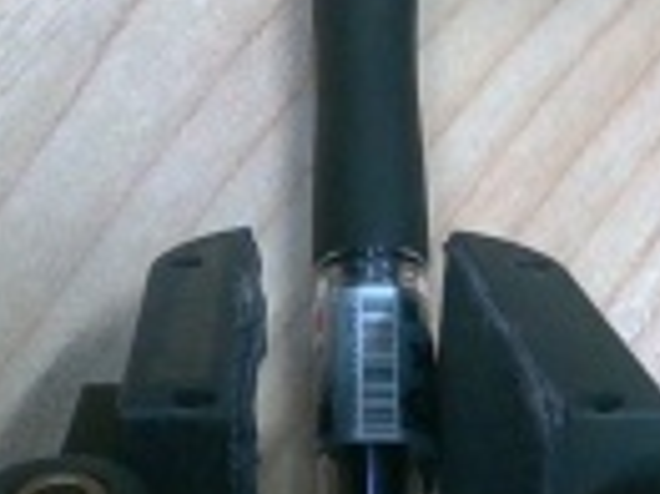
Give the depth of the point at (536, 446) relative to the camera. Roughly is fine.
=> 0.07 m.
Not the pixel distance, the real one: how far is the point at (27, 178) from the point at (652, 73)? Roughly is fine.
=> 0.07 m.
Distance of the point at (73, 476) from the lens? Roughly is fine.
=> 0.07 m.
Need depth of the point at (365, 325) from the camera. Roughly is fine.
=> 0.09 m.
